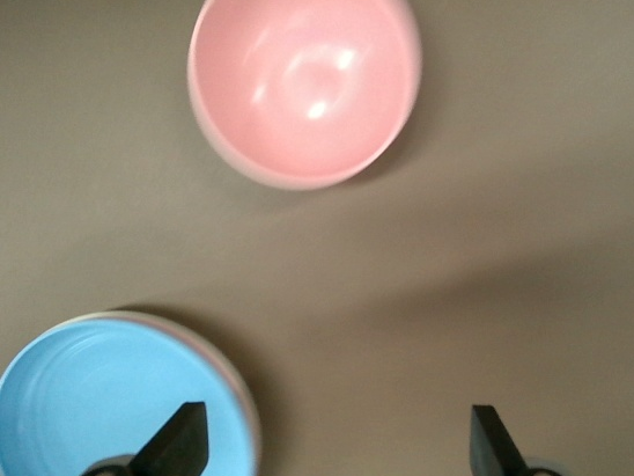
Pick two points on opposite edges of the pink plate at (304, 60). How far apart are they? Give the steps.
True size ~ 13.8 cm
Opposite edges: (189, 81), (418, 81)
Size in pixels = 418 - 189 = 229 px
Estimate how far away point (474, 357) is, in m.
0.351
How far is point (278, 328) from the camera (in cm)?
34.9
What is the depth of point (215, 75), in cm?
28.2
